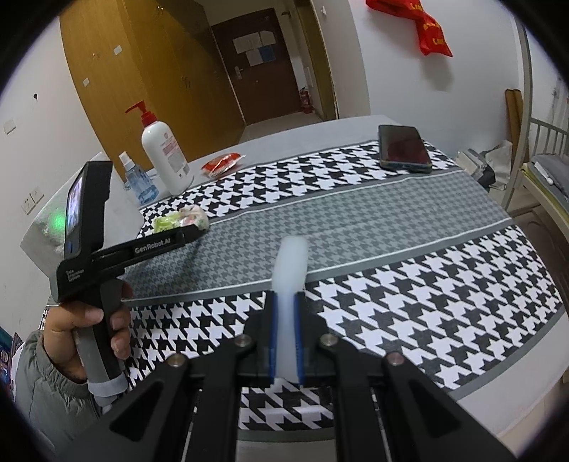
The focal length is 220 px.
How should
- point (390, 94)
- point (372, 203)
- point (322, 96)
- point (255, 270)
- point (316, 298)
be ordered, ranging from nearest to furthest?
1. point (316, 298)
2. point (255, 270)
3. point (372, 203)
4. point (390, 94)
5. point (322, 96)

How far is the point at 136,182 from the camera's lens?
0.375 meters

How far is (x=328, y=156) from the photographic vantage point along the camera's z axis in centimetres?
32.1

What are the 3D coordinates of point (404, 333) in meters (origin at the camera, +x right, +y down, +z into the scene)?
(0.085, 0.065, 0.127)

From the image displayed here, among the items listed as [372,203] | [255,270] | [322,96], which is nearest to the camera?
[255,270]

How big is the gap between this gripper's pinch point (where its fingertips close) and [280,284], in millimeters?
12

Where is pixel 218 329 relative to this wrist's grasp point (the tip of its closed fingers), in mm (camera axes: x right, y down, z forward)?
(-58, 38, 39)

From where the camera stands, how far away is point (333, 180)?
0.890ft

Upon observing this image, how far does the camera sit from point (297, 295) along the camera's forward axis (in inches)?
4.51

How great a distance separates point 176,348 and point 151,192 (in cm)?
37.2

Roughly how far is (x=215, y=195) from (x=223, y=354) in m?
0.293

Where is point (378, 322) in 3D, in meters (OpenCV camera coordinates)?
(0.067, 0.059, 0.140)

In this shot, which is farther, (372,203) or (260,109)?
(260,109)

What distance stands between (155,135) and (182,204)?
0.135m

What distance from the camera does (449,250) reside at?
0.520 feet

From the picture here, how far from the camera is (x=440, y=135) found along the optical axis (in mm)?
1083

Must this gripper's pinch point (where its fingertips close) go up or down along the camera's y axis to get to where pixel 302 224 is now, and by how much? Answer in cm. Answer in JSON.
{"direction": "up", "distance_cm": 5.5}

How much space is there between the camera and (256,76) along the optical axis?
2811 mm

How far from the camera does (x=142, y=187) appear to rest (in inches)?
15.27

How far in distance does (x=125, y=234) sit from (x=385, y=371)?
0.384 metres

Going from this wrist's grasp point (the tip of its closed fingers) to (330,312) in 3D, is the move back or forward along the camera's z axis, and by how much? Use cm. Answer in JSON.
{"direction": "forward", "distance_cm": 2.7}

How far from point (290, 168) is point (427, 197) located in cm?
20.1

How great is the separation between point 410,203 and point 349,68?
4.645 feet

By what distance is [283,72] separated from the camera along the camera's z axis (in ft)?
9.127

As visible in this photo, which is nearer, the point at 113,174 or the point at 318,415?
the point at 318,415

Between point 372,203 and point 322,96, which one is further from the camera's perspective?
point 322,96

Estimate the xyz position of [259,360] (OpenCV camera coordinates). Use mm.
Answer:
(-9, 43, 70)
